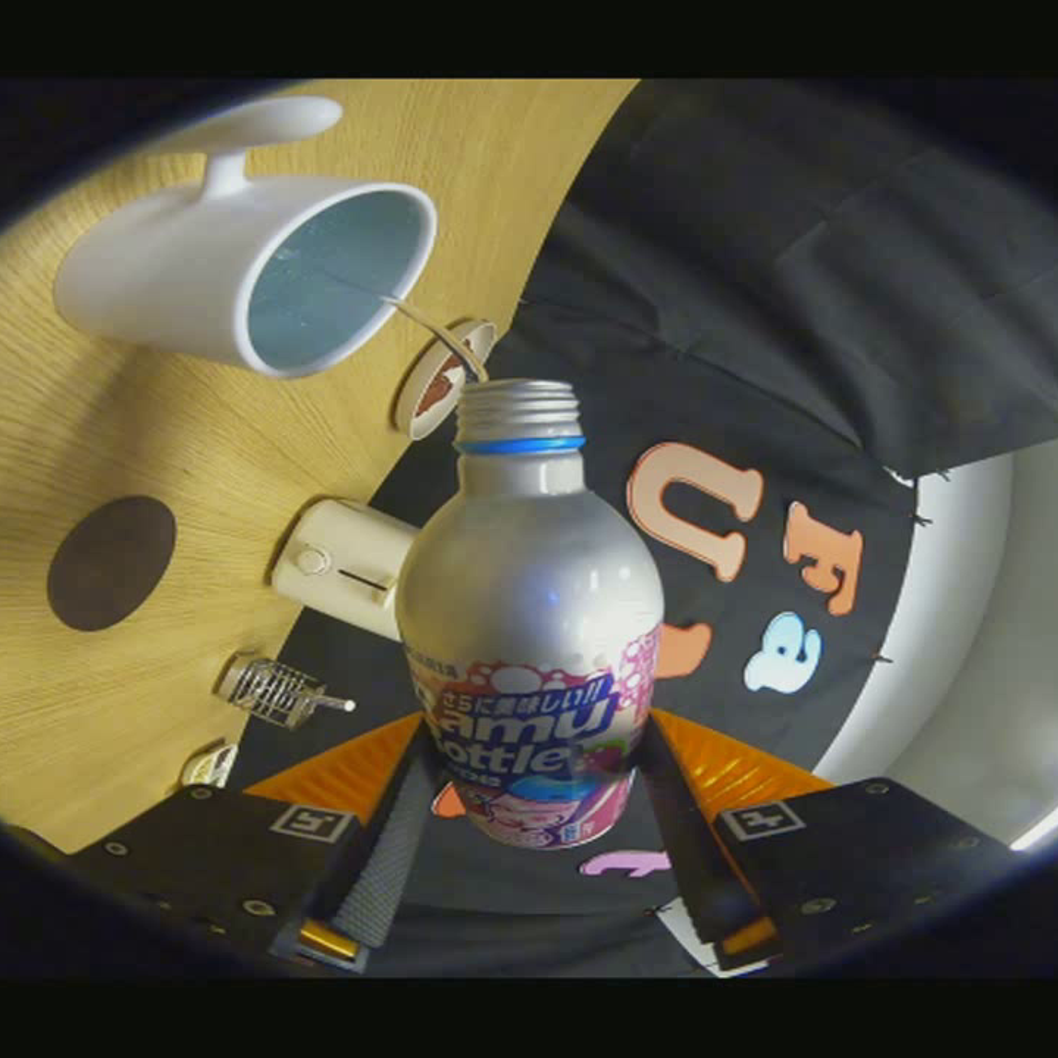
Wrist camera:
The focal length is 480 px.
1. Planning a pinch grasp on the bottle: how wide is it in inches? Tell me briefly.
2.4 inches, roughly.
2. please estimate depth for the bottle
In inches, please. Tell me briefly.
About 3.7 inches.
